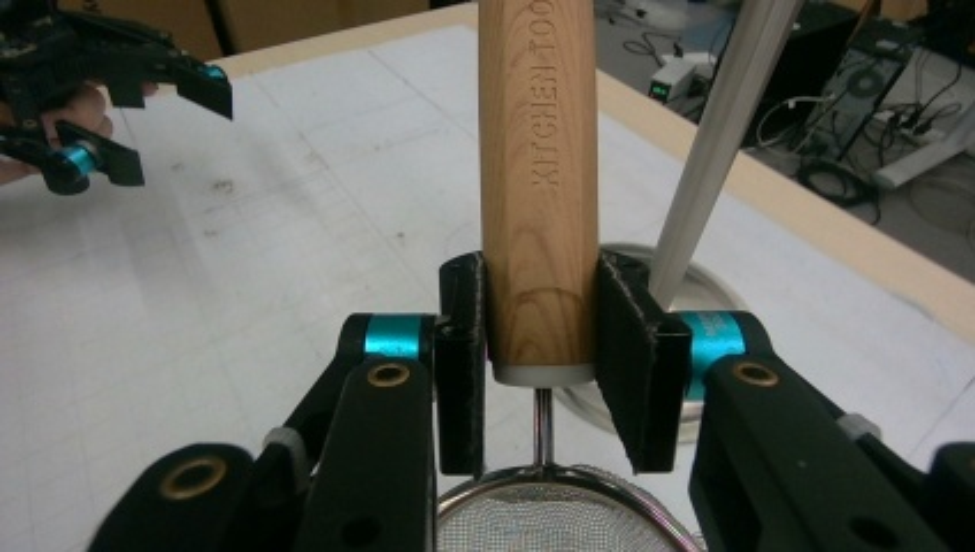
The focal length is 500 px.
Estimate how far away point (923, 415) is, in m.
0.27
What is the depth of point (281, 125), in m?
0.46
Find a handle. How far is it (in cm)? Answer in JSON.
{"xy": [539, 208], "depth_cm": 9.2}
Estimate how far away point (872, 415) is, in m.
0.27
